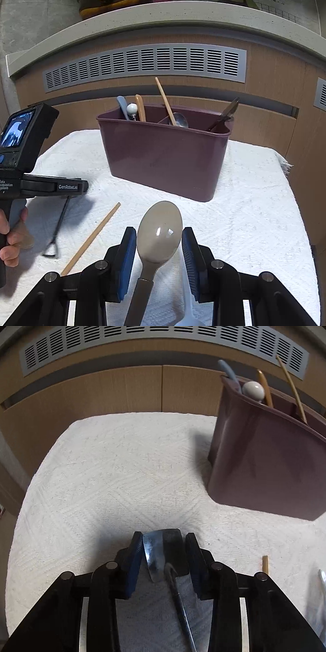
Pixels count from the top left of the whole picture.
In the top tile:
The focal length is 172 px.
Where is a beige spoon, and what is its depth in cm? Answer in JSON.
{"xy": [160, 241], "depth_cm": 12.2}
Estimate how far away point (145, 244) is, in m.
0.12
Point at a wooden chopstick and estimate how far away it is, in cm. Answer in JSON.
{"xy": [92, 237], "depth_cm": 19.3}
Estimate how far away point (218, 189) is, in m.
0.25
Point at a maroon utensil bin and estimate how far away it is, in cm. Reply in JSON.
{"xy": [165, 160], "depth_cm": 21.6}
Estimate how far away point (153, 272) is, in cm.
11.2
